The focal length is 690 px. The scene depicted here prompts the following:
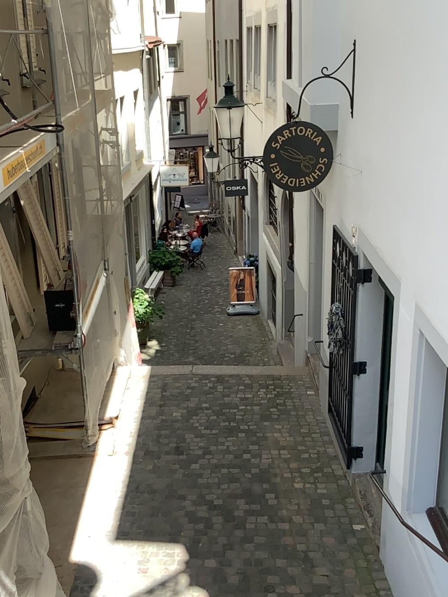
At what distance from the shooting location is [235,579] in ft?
16.0

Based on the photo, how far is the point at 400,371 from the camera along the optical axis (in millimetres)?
4569

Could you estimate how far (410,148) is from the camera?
12.7 feet

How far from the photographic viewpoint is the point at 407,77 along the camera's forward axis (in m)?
3.89

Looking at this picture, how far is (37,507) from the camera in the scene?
4.62m

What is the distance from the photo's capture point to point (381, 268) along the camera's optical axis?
15.9ft

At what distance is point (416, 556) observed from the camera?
4257 millimetres

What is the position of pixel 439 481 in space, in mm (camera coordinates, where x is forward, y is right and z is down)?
(4269, 1329, 1129)

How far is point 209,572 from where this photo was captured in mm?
4956

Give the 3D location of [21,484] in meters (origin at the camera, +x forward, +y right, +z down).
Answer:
(4.38, -1.28, 1.18)

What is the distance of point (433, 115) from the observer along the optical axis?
3.47 metres

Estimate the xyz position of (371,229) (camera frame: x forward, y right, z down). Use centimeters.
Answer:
(498, 107, -50)
